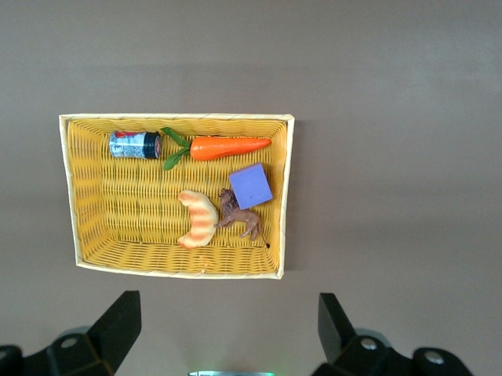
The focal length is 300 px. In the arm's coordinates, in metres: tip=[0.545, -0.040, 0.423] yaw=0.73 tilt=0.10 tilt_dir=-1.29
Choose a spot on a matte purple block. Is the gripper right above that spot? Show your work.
Matte purple block: pixel (249, 184)
Going straight down, the gripper lands at: (253, 181)
Gap right in the image ≈ -0.007 m
Gap up in the image ≈ -0.005 m
Image right, in the arm's axes = (cos(yaw), sin(yaw)) = (cos(0.73), sin(0.73)) = (0.745, 0.667)
Image up, in the arm's axes = (-sin(yaw), cos(yaw)) = (-0.667, 0.745)
Move = gap right * image right + gap up * image up = -0.007 * (0.745, 0.667) + (-0.005) * (-0.667, 0.745) = (-0.002, -0.008) m
New position = tip + move = (0.545, -0.040) + (-0.002, -0.008) = (0.543, -0.048) m
Length of the move = sqrt((-0.002)^2 + (-0.008)^2) = 0.008 m
Lined up (within 0.02 m)? 0.008 < 0.02, so yes
